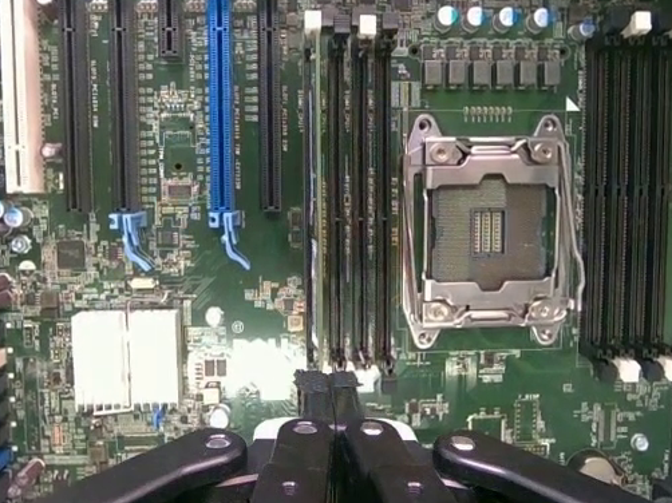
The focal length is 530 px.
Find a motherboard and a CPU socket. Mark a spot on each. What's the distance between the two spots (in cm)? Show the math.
Motherboard: pixel (275, 138), depth ~ 22.5 cm
CPU socket: pixel (489, 244), depth ~ 23.4 cm
Difference across the image ~ 10.5 cm
Depth difference = 23.4 - 22.5 = 0.9 cm
Straight-line distance = sqrt(difference across the image**2 + depth difference**2) = sqrt(10.5**2 + 0.9**2) = 10.5 cm
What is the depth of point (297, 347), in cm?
23.6
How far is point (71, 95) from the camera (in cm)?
22.1
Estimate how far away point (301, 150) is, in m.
0.231
